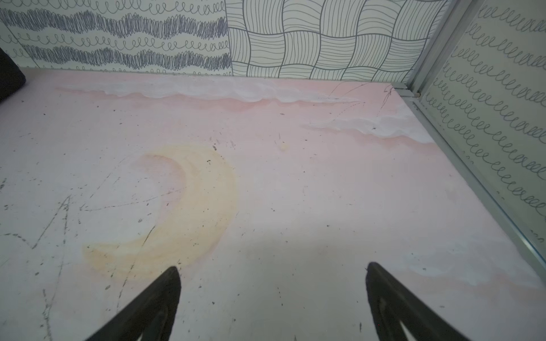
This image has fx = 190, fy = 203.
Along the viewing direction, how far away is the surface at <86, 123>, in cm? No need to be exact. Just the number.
27
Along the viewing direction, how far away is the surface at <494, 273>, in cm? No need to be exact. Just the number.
17
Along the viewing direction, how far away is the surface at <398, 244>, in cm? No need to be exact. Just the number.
18
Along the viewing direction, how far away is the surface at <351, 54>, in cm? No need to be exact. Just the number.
38
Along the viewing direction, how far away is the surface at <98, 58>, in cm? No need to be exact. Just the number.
39
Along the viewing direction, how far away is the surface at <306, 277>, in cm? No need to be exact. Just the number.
16
